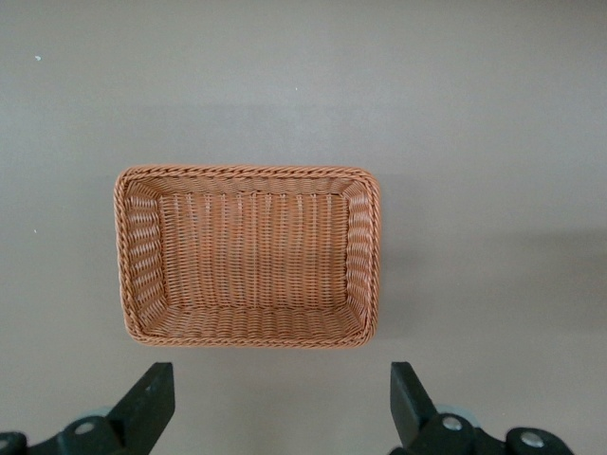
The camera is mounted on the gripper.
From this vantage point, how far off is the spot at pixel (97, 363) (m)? 0.559
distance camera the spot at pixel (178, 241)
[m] 0.532
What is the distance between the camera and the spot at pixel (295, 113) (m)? 0.512
